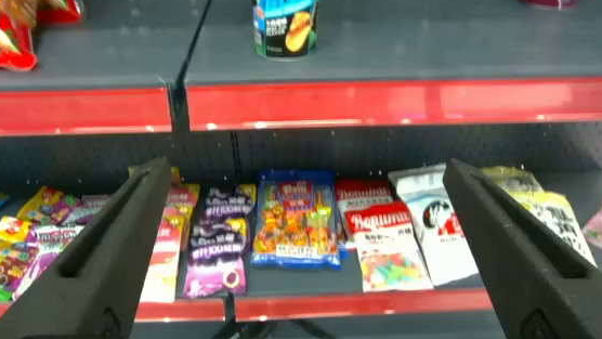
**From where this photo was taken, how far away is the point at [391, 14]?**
~46.6 cm

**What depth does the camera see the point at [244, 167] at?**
~78.7 cm

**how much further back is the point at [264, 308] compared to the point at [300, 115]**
~28.3 cm

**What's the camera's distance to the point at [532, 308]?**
~8.4 cm

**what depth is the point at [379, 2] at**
~50.3 cm

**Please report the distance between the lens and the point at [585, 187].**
~83.2 cm

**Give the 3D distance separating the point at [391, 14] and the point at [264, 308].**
~50.3 cm

